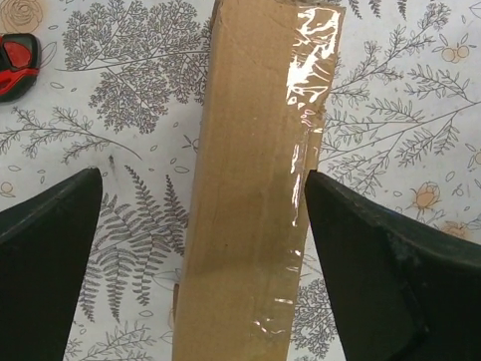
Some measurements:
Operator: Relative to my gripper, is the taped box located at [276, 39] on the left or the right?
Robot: Right.
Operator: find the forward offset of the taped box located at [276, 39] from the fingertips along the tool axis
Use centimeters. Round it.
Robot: Approx. 5 cm.
